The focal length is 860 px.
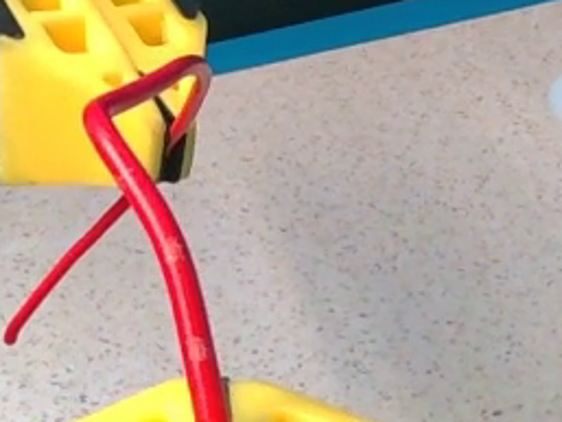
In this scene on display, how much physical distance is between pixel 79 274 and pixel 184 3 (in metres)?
0.398

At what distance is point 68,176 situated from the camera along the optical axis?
0.173 metres

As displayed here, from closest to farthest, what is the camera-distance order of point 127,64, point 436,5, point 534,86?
point 127,64, point 534,86, point 436,5

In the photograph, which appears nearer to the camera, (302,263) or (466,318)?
(466,318)

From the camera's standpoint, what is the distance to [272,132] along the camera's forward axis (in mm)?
671

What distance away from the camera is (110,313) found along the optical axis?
21.02 inches

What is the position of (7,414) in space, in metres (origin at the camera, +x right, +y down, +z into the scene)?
(-0.152, 0.112, 0.480)

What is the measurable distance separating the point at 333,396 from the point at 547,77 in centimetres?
35.5

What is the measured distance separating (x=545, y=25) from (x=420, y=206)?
27.6 cm

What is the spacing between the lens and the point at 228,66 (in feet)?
2.535

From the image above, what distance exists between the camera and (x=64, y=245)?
586mm

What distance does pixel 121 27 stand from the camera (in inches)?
6.95

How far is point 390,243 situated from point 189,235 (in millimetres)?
134

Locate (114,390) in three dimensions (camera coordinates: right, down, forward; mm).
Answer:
(-94, 100, 489)

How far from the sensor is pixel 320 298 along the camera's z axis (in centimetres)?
53.2

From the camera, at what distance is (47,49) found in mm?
164

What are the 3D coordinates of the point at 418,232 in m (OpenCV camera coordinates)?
(0.088, 0.013, 0.570)

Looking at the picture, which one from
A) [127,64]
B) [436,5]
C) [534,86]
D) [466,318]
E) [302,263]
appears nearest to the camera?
[127,64]

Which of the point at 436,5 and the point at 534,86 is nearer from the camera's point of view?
the point at 534,86

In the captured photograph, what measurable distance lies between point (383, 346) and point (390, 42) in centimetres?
34.9

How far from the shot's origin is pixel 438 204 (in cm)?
59.0

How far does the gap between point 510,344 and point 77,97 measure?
0.383 metres
